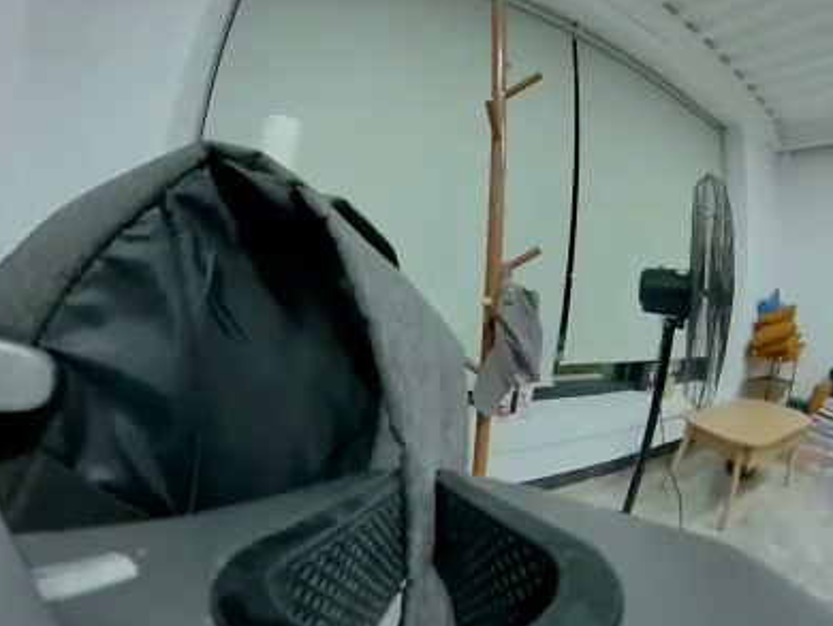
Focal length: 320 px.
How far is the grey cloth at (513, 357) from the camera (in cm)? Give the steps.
Physical size ≈ 25.2 cm
Edges: (498, 409), (533, 293)
Apparent size = sqrt((533 - 498)^2 + (409 - 293)^2) = 121 px
Depth = focal length * physical size / apparent size = 320 * 25.2 / 121 = 66.6 cm
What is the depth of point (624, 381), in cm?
207.0
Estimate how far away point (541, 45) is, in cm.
138.6
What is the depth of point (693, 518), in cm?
128.8
